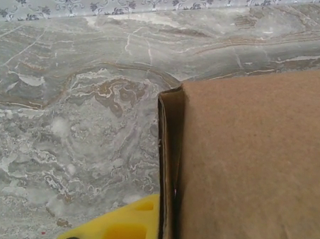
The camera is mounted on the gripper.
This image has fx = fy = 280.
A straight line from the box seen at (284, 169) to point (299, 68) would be 303 mm long.
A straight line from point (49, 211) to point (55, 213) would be 5 mm long.
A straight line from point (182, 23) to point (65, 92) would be 176 mm long.
